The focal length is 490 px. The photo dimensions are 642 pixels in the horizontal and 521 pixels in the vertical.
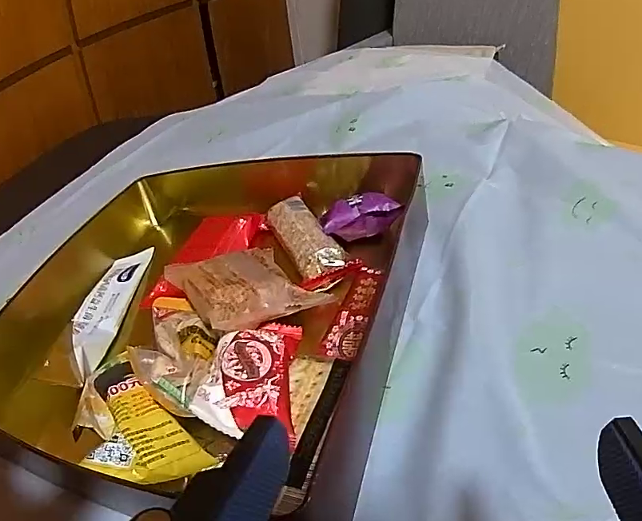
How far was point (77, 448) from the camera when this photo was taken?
10.07 inches

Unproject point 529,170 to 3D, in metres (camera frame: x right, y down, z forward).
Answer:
(0.179, -0.081, 0.398)

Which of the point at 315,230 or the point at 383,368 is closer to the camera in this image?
the point at 383,368

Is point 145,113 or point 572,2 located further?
point 145,113

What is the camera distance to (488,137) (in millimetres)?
460

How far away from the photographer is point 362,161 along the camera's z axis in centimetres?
36.1

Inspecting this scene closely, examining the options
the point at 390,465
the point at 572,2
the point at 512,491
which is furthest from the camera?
the point at 572,2

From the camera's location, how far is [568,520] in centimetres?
16.7

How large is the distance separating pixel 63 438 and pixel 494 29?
1.002m

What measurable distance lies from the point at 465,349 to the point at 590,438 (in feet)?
0.277

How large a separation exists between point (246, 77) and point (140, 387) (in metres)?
1.296

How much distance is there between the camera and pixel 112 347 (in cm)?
32.8

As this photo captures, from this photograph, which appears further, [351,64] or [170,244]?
[351,64]

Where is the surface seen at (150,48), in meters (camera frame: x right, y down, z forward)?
(-0.436, -0.504, 1.066)

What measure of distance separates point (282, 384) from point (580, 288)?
19.2 cm

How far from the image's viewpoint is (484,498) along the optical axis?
0.612 ft

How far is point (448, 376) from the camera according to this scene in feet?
0.803

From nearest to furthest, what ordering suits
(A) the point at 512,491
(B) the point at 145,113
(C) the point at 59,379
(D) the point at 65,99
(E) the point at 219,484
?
1. (E) the point at 219,484
2. (A) the point at 512,491
3. (C) the point at 59,379
4. (D) the point at 65,99
5. (B) the point at 145,113

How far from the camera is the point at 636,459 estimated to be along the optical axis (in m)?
0.074

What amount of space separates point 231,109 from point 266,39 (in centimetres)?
82.0

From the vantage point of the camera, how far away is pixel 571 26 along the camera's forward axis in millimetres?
801

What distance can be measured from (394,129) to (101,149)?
49.3 centimetres

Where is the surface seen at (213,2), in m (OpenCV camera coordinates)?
(-0.327, -0.690, 1.191)
